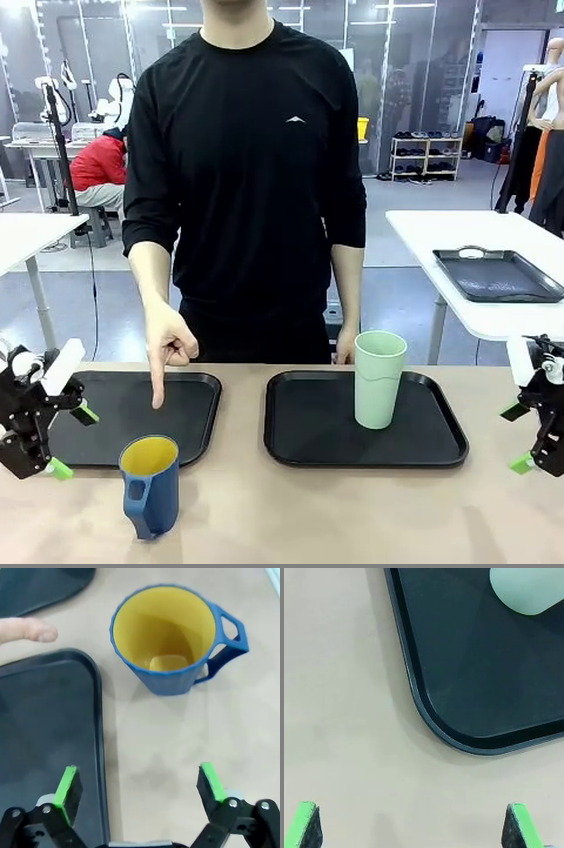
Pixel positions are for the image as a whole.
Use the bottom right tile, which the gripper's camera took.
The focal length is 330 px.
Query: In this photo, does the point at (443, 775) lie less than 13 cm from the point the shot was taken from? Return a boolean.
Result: False
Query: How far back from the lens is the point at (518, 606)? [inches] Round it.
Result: 11 in
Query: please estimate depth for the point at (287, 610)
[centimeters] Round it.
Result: 24 cm
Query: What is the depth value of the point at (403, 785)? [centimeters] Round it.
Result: 24 cm
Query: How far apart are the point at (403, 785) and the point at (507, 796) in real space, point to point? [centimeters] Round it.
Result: 9 cm
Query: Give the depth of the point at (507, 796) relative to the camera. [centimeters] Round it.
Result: 26 cm
